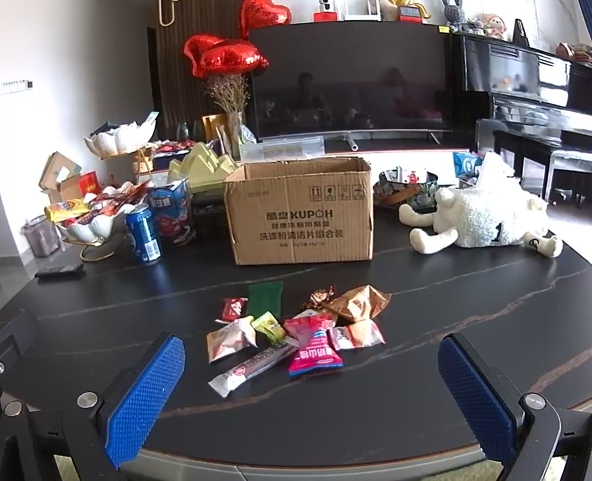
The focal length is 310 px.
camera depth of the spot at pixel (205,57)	141.3 cm
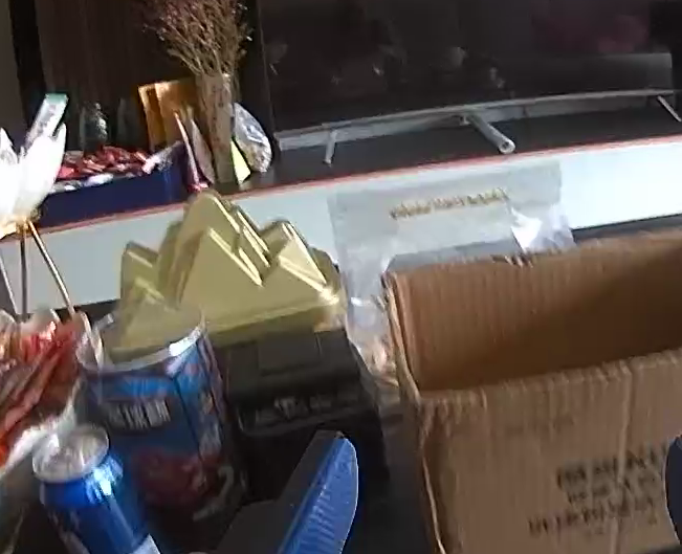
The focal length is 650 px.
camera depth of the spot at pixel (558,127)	158.9 cm
